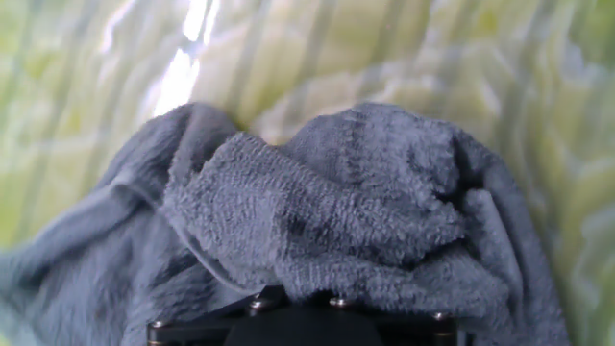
The camera is separated from the spot at pixel <175, 45> by 283mm.
The spot at pixel <53, 210> lies at roughly 298mm from the camera.
From the viewpoint of this photo, the spot at pixel <395, 36> is 257mm away.
Measured point to point, the spot at pixel <401, 40> and the spot at pixel <186, 62> are 136mm apart.
